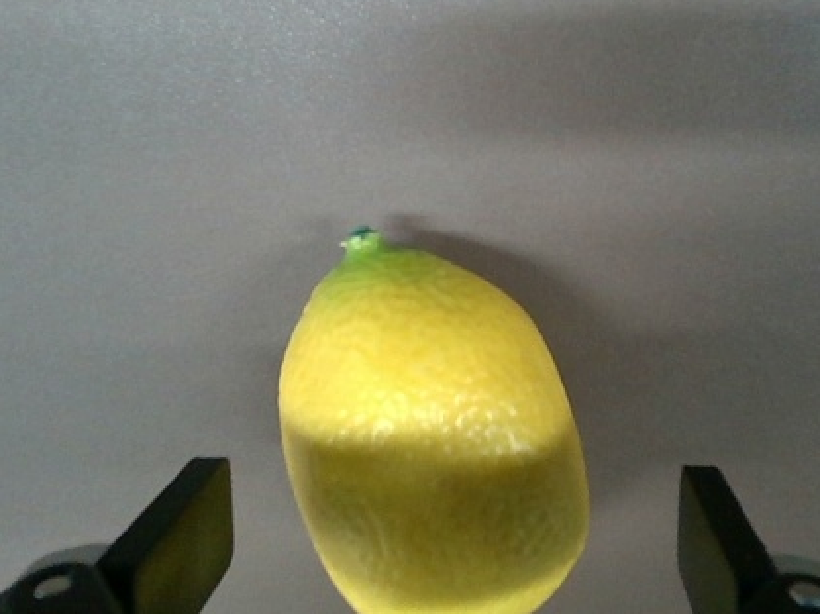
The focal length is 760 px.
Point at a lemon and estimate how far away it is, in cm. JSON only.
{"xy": [430, 440], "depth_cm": 14.3}
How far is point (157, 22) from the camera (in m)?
0.18
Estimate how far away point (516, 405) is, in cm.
15.0
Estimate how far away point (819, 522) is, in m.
0.20
